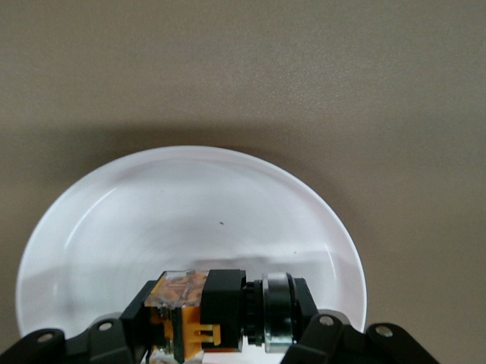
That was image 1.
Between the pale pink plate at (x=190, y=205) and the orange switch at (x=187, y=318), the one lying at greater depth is the pale pink plate.
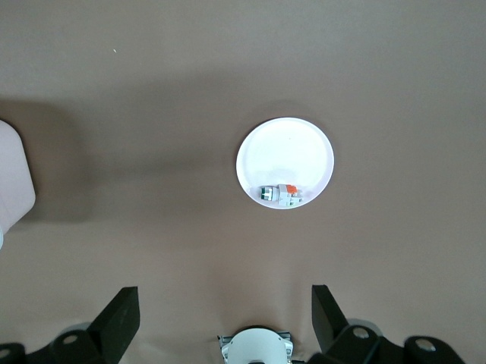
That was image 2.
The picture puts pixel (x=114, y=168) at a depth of 576mm.
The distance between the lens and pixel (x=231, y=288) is 700mm.
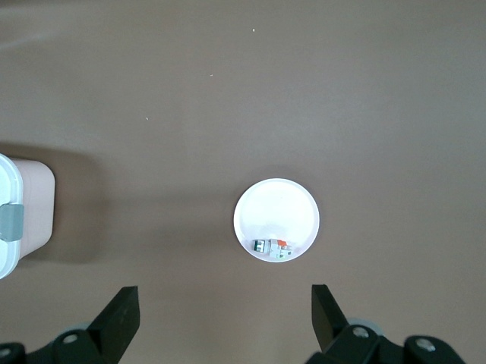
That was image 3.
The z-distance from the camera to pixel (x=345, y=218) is 647mm.
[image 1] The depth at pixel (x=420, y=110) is 156mm.
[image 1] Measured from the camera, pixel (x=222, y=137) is 156mm away.
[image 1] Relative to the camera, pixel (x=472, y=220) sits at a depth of 170mm.
